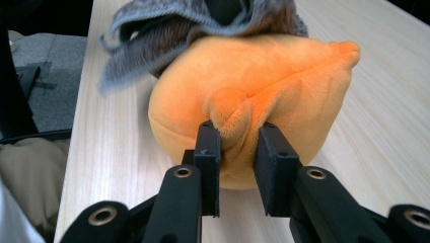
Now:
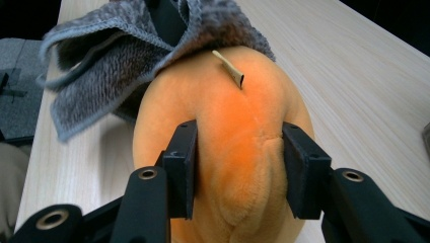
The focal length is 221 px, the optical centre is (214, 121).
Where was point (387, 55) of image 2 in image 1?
out of view
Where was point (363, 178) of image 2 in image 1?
on the gripper
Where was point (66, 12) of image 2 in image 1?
[98, 9]
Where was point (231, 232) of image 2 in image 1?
out of view
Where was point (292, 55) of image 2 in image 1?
hidden
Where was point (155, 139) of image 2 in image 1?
hidden
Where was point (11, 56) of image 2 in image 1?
[43, 50]
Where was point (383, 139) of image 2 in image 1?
[428, 149]
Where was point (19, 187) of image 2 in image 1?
[55, 181]
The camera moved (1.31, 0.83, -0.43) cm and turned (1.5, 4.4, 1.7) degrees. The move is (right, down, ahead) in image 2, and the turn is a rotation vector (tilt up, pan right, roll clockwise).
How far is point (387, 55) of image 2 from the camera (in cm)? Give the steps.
Match in image 1: out of view, so can't triangulate
Estimated depth ~ 38.3 cm
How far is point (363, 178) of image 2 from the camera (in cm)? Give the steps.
Match in image 1: it moves with the camera, so can't triangulate
Estimated depth ~ 6.5 cm
